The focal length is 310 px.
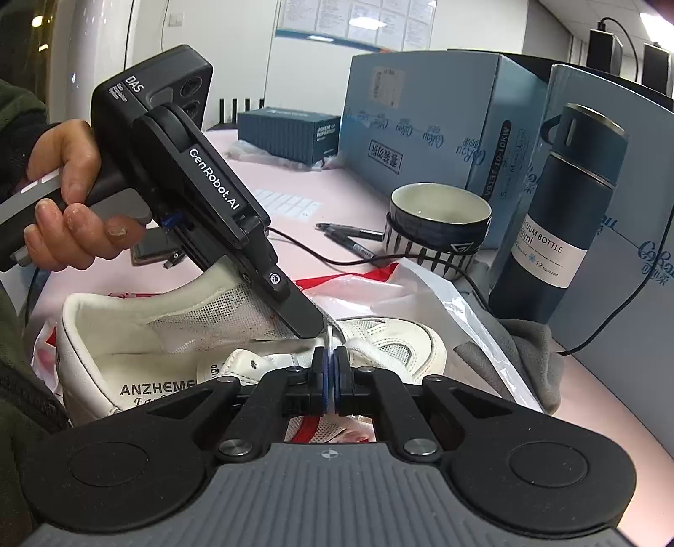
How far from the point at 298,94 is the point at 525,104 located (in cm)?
189.9

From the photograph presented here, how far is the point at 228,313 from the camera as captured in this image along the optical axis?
0.17m

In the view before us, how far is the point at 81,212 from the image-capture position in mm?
126

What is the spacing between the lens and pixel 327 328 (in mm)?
179

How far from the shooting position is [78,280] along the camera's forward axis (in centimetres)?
25.7

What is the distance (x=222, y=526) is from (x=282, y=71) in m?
2.20

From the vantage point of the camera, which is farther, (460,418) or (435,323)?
(435,323)

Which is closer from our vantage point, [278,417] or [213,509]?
[213,509]

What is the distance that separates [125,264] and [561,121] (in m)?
0.43

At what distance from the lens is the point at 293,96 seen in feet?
6.04

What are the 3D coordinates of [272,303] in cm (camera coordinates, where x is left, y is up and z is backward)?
(2.9, -1.2, -16.7)

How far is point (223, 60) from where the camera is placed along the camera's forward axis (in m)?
1.52

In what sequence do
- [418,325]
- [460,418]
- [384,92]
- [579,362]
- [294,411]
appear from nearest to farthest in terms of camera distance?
[460,418] → [294,411] → [418,325] → [579,362] → [384,92]

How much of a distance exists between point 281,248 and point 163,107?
0.24 metres

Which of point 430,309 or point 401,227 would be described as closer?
point 430,309

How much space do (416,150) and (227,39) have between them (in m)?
1.77

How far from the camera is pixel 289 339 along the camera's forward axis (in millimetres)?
179

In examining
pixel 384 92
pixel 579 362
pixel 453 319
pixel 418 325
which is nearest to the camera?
pixel 418 325

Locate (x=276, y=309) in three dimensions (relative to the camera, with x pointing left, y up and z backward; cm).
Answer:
(2.6, -1.5, -16.8)

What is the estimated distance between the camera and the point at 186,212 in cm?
15.6

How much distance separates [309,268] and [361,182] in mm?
356

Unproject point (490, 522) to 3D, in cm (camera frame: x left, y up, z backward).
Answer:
(-2.6, -3.7, -3.3)

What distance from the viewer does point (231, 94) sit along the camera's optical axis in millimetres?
1679
